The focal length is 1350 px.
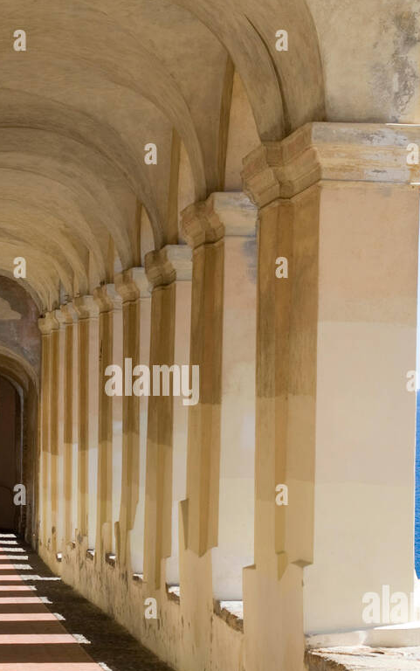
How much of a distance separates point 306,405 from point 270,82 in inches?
102

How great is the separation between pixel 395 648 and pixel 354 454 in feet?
4.48

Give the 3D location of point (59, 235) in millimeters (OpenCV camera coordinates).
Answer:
(-2645, -1758, 23791)

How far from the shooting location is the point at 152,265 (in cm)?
1557

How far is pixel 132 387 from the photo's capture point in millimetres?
17793

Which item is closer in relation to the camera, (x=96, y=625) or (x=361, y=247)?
(x=361, y=247)

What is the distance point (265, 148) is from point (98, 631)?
8883mm

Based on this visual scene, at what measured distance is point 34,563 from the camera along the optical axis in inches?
1149

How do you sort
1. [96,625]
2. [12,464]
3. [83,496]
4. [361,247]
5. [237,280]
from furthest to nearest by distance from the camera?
[12,464] → [83,496] → [96,625] → [237,280] → [361,247]

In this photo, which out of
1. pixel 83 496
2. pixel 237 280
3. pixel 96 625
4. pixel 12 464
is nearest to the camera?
pixel 237 280

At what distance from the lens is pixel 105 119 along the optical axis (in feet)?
52.5

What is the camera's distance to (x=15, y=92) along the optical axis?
15.8 metres

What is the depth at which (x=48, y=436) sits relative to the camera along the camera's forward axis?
29558 millimetres

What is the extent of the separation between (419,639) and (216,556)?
323 cm

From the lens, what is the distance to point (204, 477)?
12.6 meters

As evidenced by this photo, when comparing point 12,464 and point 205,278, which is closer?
point 205,278

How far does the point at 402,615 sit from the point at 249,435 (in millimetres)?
3133

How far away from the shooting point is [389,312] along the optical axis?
9.43 metres

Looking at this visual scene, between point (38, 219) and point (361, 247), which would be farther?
point (38, 219)

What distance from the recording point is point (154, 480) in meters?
15.5

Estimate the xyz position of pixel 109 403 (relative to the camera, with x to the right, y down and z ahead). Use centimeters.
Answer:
(-152, 102, 2034)

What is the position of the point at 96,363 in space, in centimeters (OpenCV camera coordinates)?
(-192, 48, 2280)

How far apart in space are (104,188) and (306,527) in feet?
33.1
